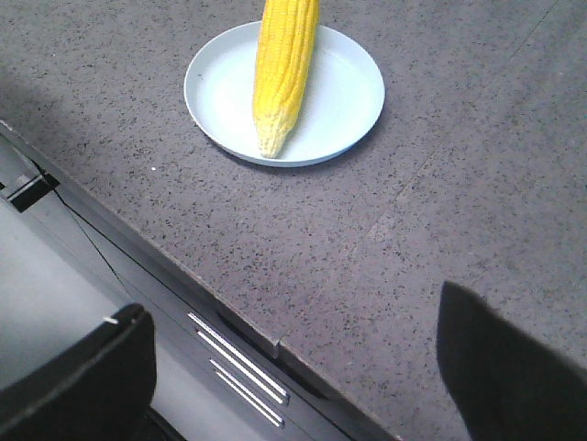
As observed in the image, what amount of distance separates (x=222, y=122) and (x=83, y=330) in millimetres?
843

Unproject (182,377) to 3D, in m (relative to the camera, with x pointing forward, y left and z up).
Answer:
(1.019, 0.241, -0.374)

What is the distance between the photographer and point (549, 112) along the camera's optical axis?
1.442 feet

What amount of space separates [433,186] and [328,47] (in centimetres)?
18.3

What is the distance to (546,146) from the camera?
41.6 cm

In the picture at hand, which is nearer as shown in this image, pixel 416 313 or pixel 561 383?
pixel 561 383

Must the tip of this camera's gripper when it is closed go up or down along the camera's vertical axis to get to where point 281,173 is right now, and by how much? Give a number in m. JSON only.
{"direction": "up", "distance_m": 0.064}

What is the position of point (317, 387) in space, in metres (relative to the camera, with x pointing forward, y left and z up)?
(0.323, -0.019, -0.126)

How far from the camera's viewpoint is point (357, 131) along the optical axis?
40.1 cm

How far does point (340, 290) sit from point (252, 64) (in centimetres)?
24.9

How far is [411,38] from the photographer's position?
0.491 metres

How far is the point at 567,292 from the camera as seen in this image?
0.341m

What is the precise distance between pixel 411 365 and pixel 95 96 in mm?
359

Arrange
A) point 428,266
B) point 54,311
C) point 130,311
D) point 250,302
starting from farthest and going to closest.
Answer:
point 54,311 > point 428,266 > point 250,302 > point 130,311

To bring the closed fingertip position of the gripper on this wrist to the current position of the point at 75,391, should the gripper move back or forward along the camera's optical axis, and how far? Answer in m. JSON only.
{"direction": "back", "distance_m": 0.038}

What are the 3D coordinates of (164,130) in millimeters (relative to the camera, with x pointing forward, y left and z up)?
(408, 114, 71)

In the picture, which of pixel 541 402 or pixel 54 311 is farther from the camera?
pixel 54 311

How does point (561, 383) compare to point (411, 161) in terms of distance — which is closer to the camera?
point (561, 383)

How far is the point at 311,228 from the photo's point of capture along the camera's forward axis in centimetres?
36.1

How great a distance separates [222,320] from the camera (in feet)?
1.202

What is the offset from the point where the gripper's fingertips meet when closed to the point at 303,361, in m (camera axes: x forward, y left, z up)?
(0.190, -0.005, -0.070)

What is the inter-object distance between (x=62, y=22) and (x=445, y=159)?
0.413m

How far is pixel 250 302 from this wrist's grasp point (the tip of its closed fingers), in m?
0.215

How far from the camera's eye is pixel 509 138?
1.377ft

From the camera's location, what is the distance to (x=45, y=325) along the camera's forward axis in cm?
105.5

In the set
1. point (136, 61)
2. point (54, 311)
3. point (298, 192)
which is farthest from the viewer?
point (54, 311)

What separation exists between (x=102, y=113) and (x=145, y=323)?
0.354m
